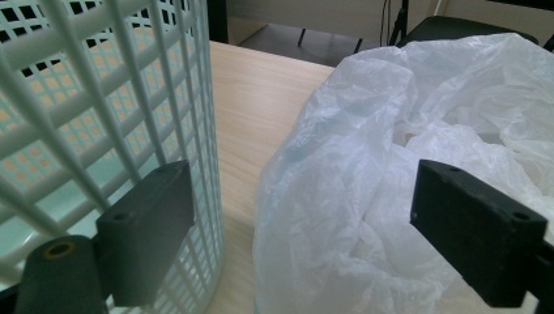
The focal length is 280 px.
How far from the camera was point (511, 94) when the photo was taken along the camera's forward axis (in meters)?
0.25

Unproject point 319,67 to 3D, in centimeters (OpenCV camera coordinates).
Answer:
(6.8, -14.1, 44.3)

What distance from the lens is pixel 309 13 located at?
1399 millimetres

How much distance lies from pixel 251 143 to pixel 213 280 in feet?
0.53

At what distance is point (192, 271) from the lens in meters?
0.17

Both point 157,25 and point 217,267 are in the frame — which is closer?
point 157,25

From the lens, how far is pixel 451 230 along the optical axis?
0.267 feet

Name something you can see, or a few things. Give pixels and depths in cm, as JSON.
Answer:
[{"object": "bag", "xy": [404, 170], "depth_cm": 19.9}]

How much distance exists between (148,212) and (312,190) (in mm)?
136

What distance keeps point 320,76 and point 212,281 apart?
325mm

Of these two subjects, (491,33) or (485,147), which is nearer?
(485,147)

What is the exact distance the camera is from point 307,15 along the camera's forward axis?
1.41 m

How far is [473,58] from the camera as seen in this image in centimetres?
25.6

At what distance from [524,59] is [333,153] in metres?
0.19

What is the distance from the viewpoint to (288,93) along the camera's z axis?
0.40 meters

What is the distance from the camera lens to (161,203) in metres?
0.07

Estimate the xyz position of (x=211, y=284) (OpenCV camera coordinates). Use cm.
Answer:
(-4.6, 9.1, 20.3)

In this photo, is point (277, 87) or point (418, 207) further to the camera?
point (277, 87)
